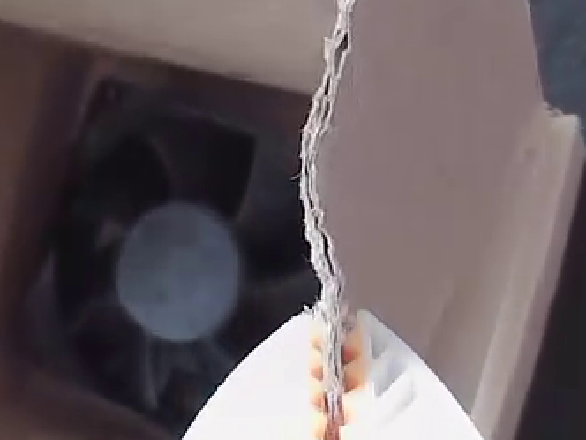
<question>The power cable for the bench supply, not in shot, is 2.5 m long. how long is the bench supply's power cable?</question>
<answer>2.5 m</answer>
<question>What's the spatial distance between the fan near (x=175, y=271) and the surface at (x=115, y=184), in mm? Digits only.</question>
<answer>35</answer>
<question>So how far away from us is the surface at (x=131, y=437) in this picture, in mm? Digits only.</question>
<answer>302</answer>
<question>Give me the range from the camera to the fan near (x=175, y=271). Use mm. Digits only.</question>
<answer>290</answer>
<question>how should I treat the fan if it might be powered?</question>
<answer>keep fingers and jaws off the blades</answer>
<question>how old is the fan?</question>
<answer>can't tell from the photo</answer>
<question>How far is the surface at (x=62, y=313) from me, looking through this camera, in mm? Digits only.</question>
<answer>310</answer>
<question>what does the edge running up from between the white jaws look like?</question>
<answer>It's rough and frayed, with thin layers showing along a wavy line.</answer>
